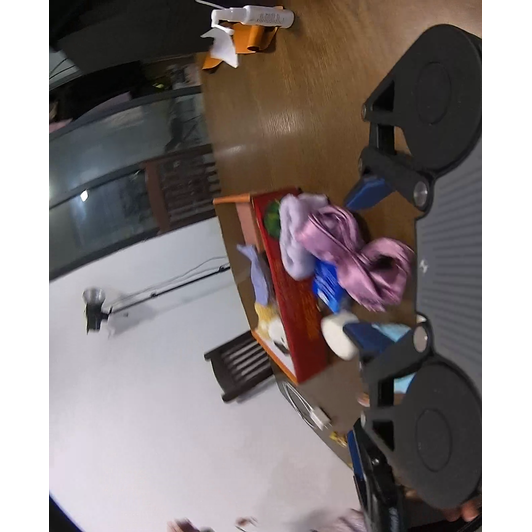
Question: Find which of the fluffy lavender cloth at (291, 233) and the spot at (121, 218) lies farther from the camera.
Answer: the spot at (121, 218)

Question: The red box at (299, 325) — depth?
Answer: 37 centimeters

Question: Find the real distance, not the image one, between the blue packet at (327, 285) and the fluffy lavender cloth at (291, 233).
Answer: 8 centimeters

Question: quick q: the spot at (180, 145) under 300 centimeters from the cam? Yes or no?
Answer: yes

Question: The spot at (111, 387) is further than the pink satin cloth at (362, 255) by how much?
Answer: 81 centimeters

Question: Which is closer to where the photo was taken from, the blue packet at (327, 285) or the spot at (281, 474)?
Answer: the blue packet at (327, 285)

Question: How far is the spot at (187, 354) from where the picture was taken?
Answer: 129 centimeters

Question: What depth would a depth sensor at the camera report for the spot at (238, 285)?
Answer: 55 centimeters

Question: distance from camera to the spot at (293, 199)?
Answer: 26 centimeters

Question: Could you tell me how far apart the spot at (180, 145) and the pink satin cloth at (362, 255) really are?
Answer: 207 centimeters

